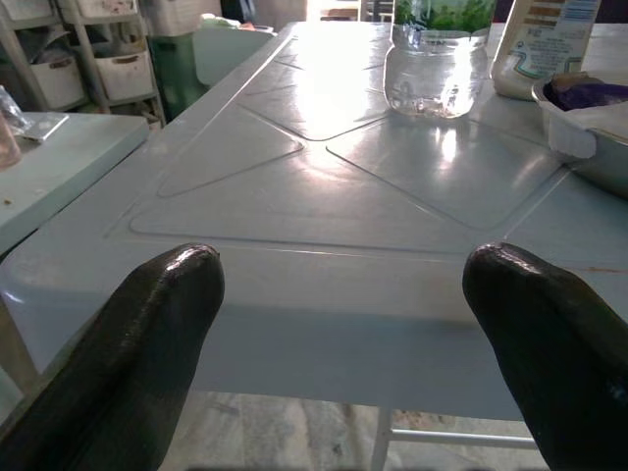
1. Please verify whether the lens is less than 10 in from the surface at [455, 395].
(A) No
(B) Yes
B
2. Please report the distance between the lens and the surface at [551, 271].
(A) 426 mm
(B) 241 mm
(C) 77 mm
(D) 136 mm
C
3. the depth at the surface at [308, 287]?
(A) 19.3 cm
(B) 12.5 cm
B
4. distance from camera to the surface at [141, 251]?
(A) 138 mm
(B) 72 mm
A
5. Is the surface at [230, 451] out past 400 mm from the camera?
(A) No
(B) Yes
B
